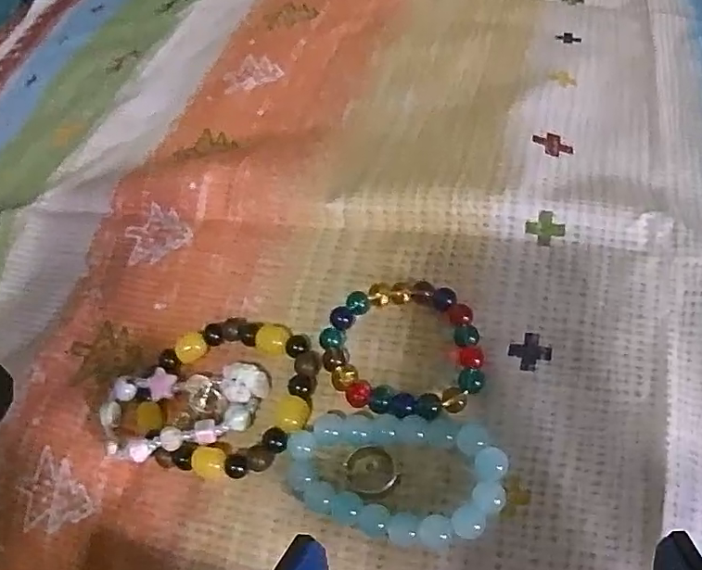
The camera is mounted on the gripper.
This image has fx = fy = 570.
distance camera to point <184, 280> (mm) = 267
line length point <512, 346> to point <273, 379> (mm) = 96
depth of point <512, 346> (mm) = 209
depth reading for point <698, 447> (mm) = 168
nearer the camera, point <273, 379> or point <486, 419> = point <486, 419>
sensor-to-point <210, 92> distance (mm) = 353
measured depth of point <126, 375> (mm) = 244
